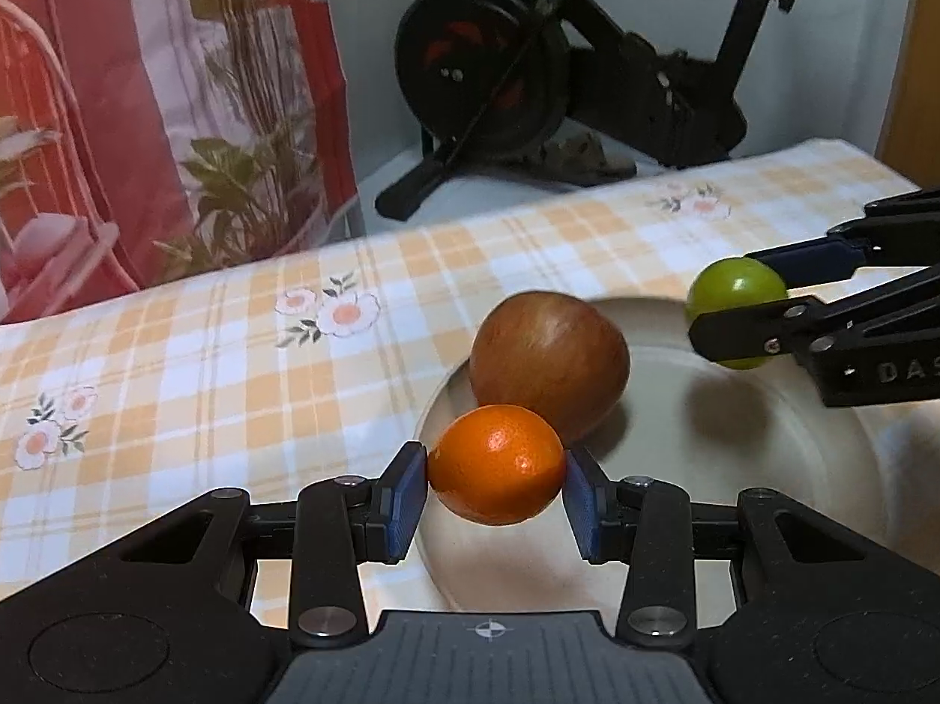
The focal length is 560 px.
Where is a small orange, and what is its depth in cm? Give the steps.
Position in the image: (496, 466)
Endpoints: (452, 511), (544, 419)
Apparent size = sqrt((544 - 452)^2 + (511 - 419)^2) = 130 px
Physical size: about 3.4 cm
Depth = focal length * physical size / apparent size = 560 * 3.4 / 130 = 14.6 cm
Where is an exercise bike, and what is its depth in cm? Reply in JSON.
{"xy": [488, 68], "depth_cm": 119.2}
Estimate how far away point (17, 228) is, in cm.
38.9
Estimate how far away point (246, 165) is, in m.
0.711
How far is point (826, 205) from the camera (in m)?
0.394
